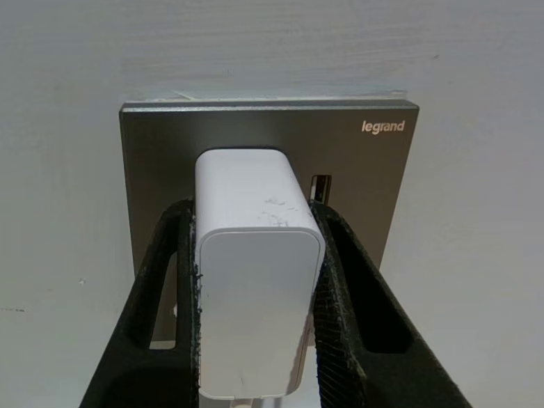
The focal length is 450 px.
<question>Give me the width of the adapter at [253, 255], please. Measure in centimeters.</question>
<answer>Looks like 2.9 cm.</answer>
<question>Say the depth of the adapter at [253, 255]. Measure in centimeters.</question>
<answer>That's 10.5 cm.</answer>
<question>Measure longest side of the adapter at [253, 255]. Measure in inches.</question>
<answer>Around 2.9 in long.</answer>
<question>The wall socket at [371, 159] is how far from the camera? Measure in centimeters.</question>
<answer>It's 14.2 cm away.</answer>
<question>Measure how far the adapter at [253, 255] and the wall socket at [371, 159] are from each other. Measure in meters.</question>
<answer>Roughly 0.063 m.</answer>
